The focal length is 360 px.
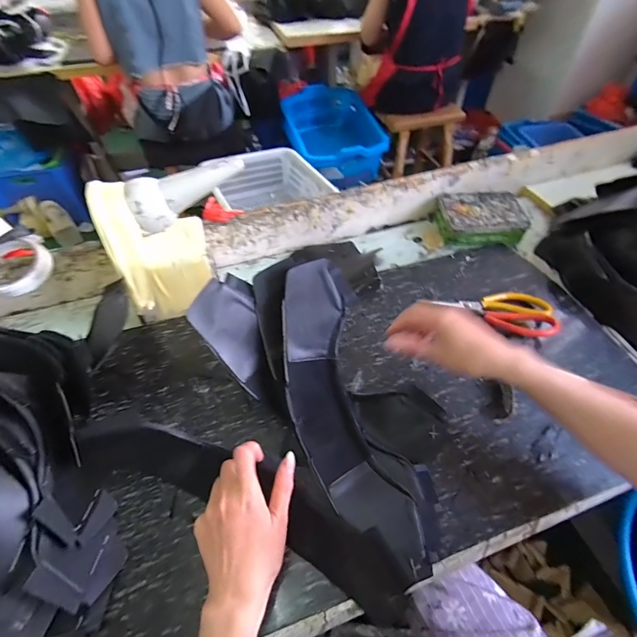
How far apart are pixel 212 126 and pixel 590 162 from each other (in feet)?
4.357

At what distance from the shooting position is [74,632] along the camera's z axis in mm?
329

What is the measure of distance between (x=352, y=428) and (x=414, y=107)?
1933mm

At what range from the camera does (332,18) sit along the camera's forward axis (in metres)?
1.931

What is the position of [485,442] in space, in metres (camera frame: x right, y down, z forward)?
(0.207, 0.154, 0.447)

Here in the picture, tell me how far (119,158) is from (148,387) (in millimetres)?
2314

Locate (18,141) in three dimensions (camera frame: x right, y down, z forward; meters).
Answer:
(-1.456, -0.858, 1.748)

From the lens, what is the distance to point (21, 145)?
1.760 m

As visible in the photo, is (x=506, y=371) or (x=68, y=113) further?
(x=68, y=113)

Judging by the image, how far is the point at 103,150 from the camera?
2.061m

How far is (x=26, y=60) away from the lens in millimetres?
1496

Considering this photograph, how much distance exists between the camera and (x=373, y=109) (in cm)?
186.1

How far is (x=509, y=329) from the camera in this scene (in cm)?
52.7

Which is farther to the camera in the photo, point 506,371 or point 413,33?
point 413,33

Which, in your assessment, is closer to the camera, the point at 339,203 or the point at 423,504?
the point at 423,504

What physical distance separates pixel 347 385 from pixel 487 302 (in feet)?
0.879

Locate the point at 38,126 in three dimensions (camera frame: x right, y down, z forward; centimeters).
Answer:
(-125.8, -86.3, 162.0)

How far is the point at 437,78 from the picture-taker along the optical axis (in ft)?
5.688

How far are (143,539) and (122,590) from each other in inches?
1.73

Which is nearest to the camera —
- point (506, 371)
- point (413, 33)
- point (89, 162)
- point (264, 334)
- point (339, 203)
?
point (506, 371)

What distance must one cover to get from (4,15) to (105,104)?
2.018 ft

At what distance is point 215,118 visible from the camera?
149.3 centimetres

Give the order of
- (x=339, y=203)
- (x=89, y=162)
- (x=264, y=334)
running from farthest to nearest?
(x=89, y=162) → (x=339, y=203) → (x=264, y=334)
